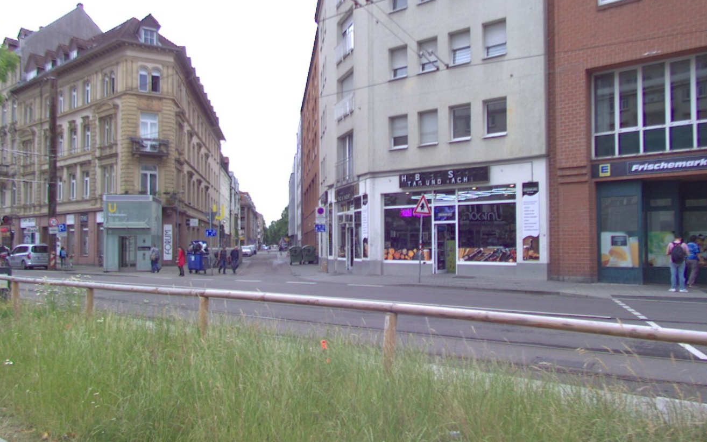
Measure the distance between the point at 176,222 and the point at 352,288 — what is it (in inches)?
926

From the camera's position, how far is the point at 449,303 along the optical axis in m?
14.3

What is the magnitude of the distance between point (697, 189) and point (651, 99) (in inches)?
167

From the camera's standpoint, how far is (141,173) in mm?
37656

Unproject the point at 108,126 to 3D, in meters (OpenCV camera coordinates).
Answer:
(-17.92, -6.74, 38.51)

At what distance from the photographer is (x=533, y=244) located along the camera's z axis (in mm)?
19855

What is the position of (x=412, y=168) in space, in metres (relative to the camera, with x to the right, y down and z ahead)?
(2.46, -2.15, 22.95)

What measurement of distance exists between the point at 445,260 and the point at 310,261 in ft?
54.6

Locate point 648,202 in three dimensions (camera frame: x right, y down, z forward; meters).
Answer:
(10.26, -0.62, 19.24)

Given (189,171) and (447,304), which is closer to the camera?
(447,304)

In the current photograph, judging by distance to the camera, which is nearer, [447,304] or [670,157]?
[447,304]

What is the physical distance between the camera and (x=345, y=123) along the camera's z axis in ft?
87.7

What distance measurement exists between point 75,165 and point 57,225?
25.5ft

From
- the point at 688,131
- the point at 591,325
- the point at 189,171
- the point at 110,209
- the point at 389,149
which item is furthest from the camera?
the point at 189,171

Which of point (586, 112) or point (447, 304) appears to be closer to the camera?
point (447, 304)

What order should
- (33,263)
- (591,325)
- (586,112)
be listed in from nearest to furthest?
(591,325) → (586,112) → (33,263)

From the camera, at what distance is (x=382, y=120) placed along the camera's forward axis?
78.6 ft

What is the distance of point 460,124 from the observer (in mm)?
23398

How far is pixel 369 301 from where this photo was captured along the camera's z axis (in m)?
14.8

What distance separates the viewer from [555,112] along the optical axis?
65.5ft

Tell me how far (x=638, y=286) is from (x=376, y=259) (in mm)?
10127

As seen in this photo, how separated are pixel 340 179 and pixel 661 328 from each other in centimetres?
1952

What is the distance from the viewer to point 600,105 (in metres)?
19.7
